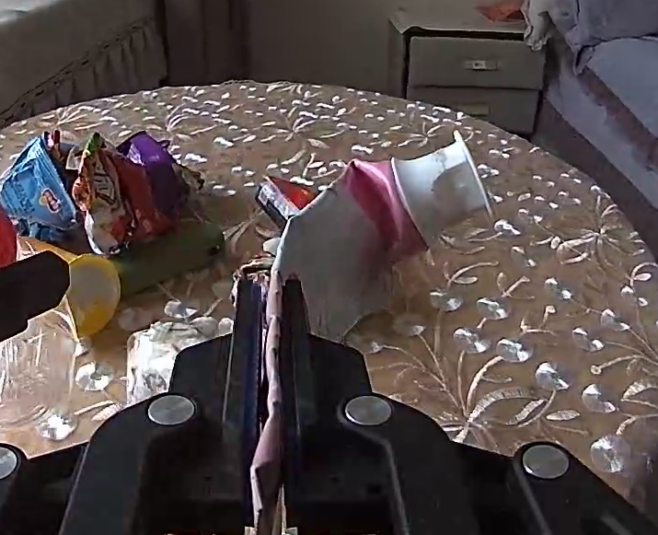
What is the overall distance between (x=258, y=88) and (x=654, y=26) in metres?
1.25

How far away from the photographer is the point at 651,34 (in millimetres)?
1319

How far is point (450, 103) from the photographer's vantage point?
5.365 ft

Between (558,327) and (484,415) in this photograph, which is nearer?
(484,415)

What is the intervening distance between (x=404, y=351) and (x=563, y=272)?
154 millimetres

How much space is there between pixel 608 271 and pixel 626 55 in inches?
44.04

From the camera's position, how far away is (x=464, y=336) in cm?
35.5

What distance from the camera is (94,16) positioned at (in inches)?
40.65

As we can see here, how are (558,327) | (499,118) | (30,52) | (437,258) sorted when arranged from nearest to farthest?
1. (558,327)
2. (437,258)
3. (30,52)
4. (499,118)

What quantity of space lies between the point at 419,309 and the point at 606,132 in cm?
115.6

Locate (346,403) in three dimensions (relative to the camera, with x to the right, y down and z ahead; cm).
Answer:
(0.3, 2.1, 8.5)

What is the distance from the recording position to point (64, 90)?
2.994ft

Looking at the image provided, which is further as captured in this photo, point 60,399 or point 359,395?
point 60,399

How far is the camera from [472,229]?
18.04 inches

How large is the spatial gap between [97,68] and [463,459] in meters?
1.18

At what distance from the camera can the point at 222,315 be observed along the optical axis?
14.48 inches

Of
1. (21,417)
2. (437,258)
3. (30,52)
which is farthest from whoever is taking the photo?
(30,52)

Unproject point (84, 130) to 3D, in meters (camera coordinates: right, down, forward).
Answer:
(-0.295, -0.159, 0.623)

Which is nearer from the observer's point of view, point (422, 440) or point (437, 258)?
point (422, 440)

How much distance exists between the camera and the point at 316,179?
53.2 centimetres

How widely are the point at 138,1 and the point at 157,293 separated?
1.19 m

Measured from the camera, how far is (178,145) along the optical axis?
59.2 centimetres

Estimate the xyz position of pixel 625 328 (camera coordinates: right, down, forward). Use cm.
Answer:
(20.4, 4.9, 35.3)
